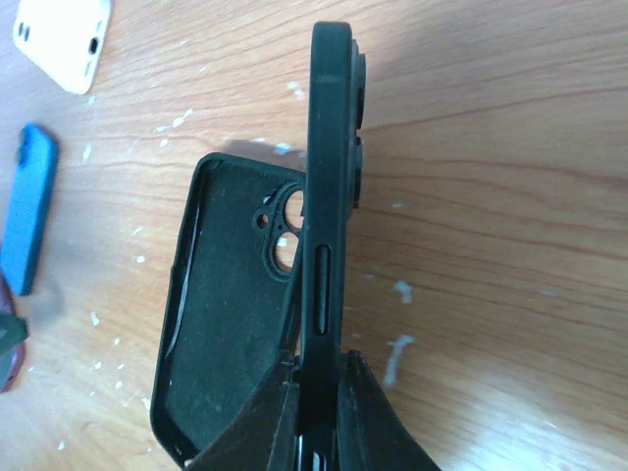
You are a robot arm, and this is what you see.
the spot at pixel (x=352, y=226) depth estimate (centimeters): 14.3
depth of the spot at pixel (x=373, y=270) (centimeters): 13.8
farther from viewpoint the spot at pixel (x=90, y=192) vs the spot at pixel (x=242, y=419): spot at pixel (x=90, y=192)
